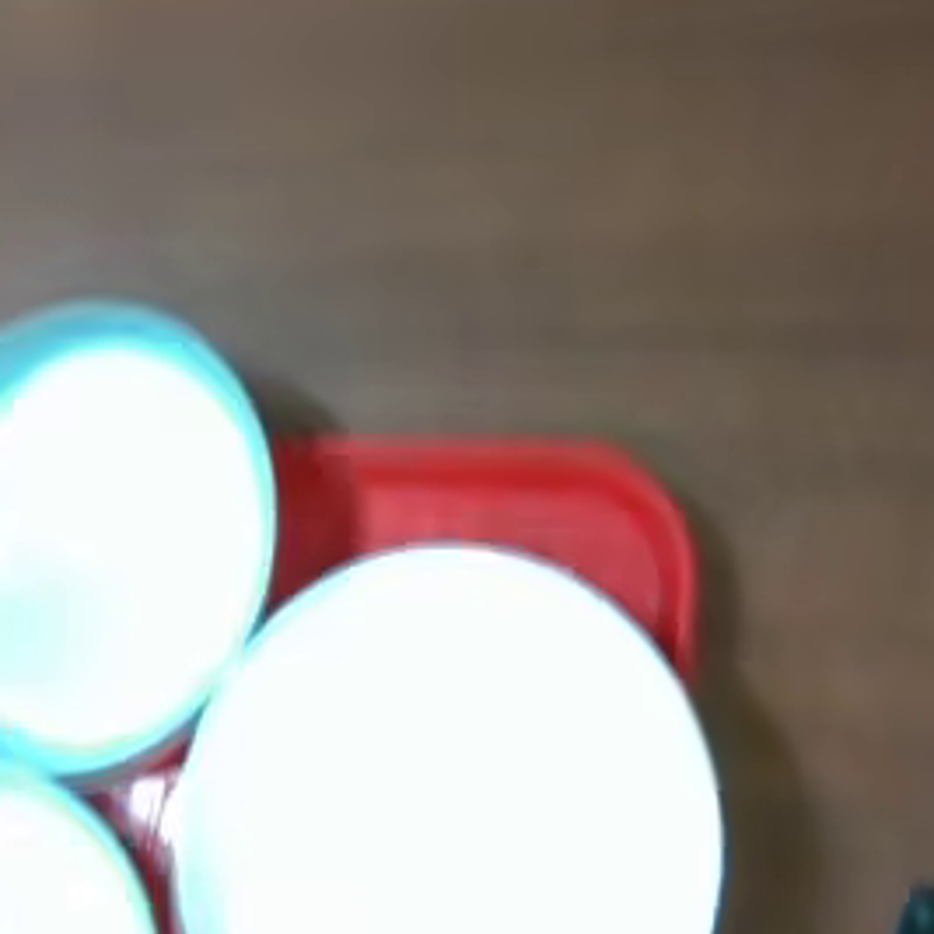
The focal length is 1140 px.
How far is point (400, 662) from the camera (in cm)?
39.4
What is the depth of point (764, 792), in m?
0.360
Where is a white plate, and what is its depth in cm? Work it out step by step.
Pixel: (446, 890)
Edges: (176, 848), (722, 848)
Size in the image = 722 - 176 = 546 px
Real size: about 17.9 cm
Distance = focal length * real size / size in the image = 1140 * 17.9 / 546 = 37.4 cm
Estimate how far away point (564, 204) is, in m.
0.454
